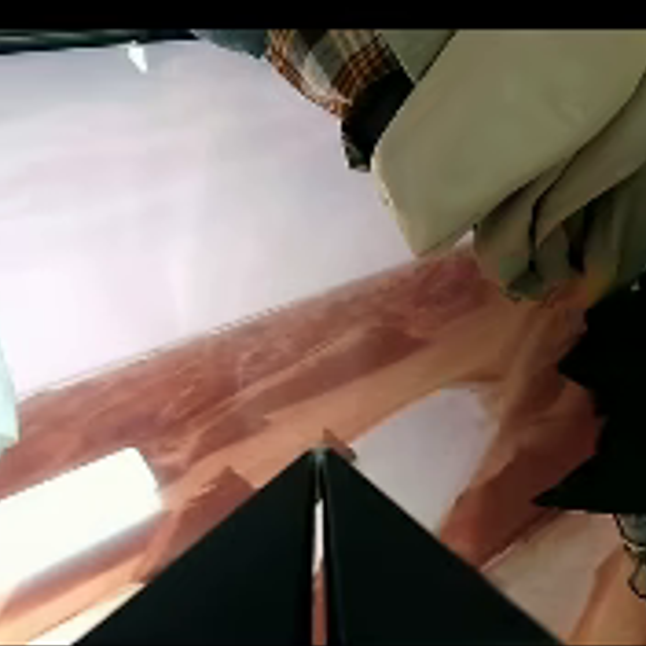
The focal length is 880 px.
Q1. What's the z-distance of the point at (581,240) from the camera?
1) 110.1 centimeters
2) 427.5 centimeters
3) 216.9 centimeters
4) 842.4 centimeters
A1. 1

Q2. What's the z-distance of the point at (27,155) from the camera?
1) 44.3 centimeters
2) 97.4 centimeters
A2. 2

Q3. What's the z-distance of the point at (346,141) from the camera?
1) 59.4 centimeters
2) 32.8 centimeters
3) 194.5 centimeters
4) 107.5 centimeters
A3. 4

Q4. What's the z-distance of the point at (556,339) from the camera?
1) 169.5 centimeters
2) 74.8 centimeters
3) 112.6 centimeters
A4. 3

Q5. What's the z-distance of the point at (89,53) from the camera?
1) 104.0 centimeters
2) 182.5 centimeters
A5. 1

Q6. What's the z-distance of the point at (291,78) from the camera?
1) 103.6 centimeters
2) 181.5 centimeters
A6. 1

